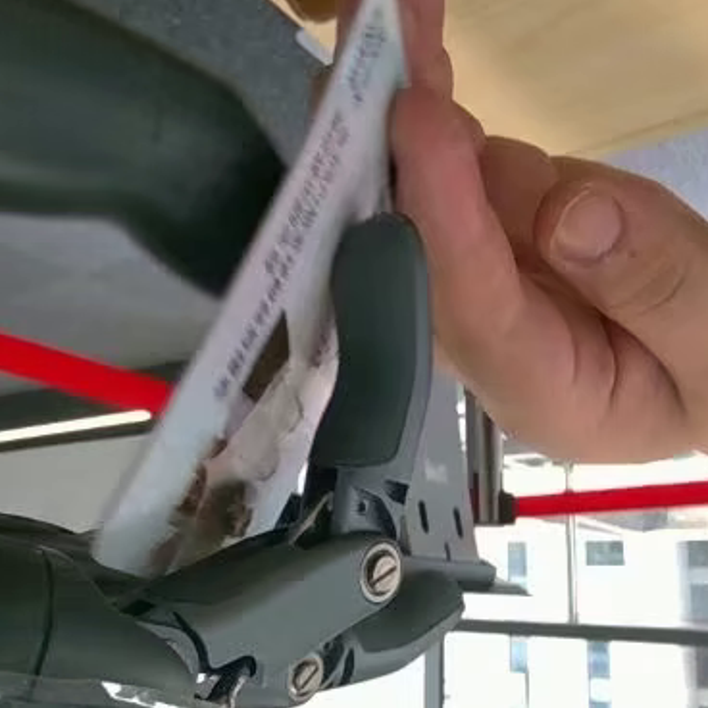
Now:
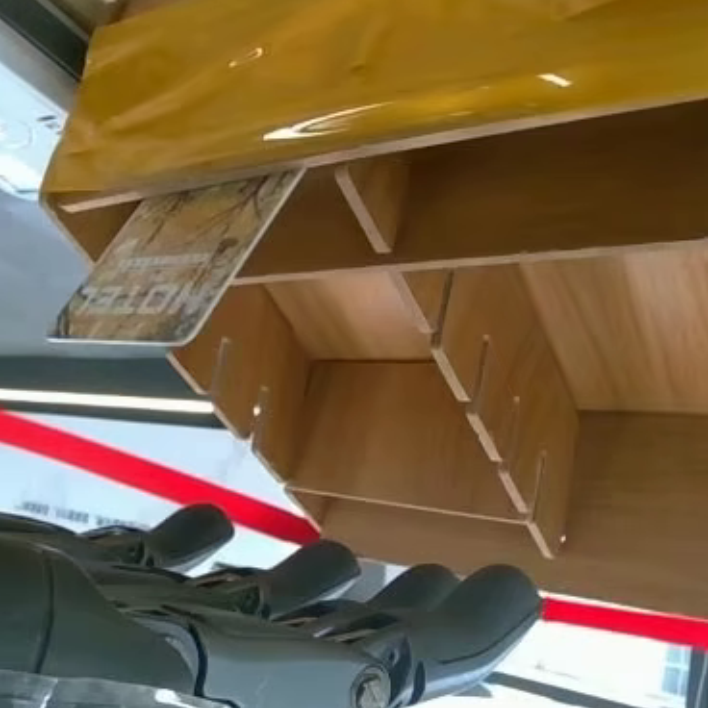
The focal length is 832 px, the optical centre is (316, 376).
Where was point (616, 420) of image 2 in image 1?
out of view
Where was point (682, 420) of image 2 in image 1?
out of view
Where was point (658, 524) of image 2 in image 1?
out of view
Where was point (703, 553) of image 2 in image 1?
out of view
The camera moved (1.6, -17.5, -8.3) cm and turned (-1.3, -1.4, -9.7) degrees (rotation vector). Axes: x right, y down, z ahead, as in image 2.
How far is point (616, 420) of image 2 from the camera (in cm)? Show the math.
Same point in image 1: out of view, so can't triangulate
Depth ≈ 26.9 cm
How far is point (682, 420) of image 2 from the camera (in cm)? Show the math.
Same point in image 1: out of view, so can't triangulate
Depth ≈ 25.6 cm
